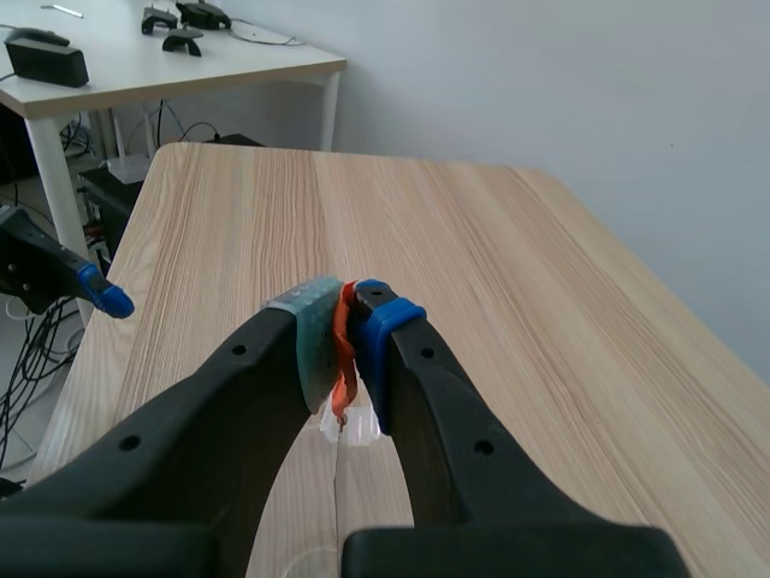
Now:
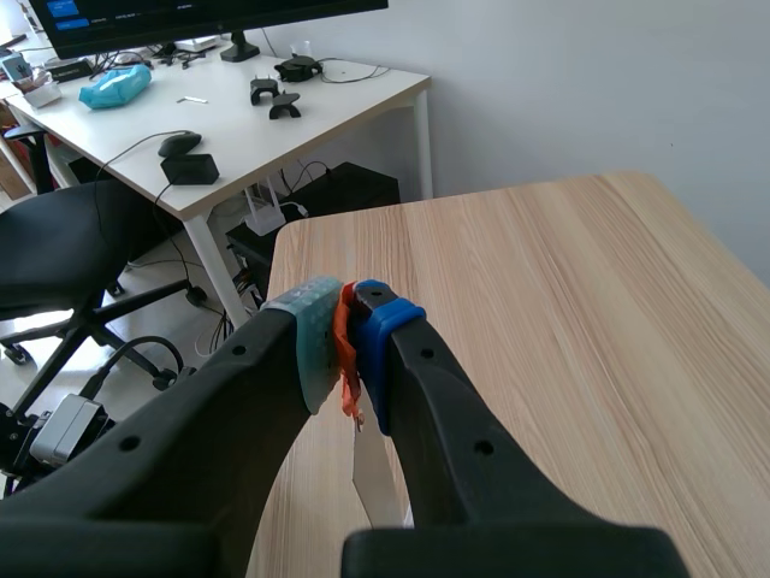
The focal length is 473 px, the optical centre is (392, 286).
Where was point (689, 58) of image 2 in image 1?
[592, 86]
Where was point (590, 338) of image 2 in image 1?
[507, 295]
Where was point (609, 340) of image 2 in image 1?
[525, 299]
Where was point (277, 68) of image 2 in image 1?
[179, 6]
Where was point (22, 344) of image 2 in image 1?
out of view
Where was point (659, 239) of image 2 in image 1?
[565, 225]
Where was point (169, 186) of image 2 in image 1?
[12, 75]
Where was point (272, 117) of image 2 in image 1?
[165, 48]
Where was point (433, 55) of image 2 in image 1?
[354, 39]
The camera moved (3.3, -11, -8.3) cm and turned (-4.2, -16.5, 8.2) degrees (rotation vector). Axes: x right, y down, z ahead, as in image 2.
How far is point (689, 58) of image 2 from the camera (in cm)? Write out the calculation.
Match in image 1: (592, 86)
Lens distortion: small
With the camera's turn undone = (592, 86) rotated by (4.2, 16.5, -8.2) degrees = (750, -43)
Parallax in y = -43 - 58 = -101 px
Pixels from centre = -43 - 286 = -329 px
Depth = (focal length × move down - pixels from centre × move ahead) / parallax = (473 × (-11) - (-329) × (-8.3)) / (-101) = (-5203 - 2730.7) / (-101) = -7933.7 / (-101) = 78.6 cm
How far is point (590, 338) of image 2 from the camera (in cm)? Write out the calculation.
Match in image 1: (507, 295)
Lens distortion: small
With the camera's turn undone = (507, 295) rotated by (4.2, 16.5, -8.2) degrees = (665, 230)
Parallax in y = 230 - 338 = -108 px
Pixels from centre = 230 - 286 = -56 px
Depth = (focal length × move down - pixels from centre × move ahead) / parallax = (473 × (-11) - (-56) × (-8.3)) / (-108) = (-5203 - 464.8) / (-108) = -5667.8 / (-108) = 52.5 cm
